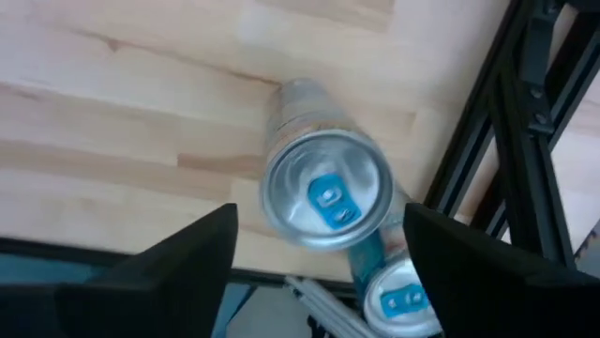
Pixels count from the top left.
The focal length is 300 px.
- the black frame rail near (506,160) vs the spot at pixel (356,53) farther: spot at pixel (356,53)
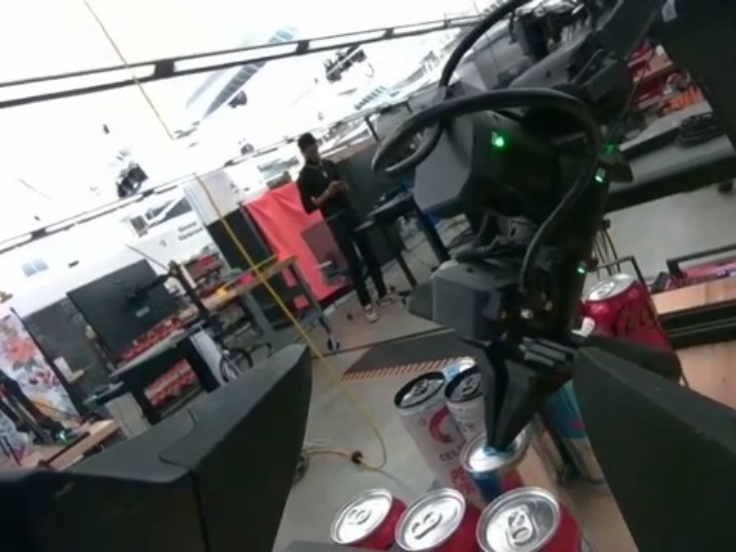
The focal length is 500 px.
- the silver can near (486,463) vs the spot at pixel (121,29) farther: spot at pixel (121,29)
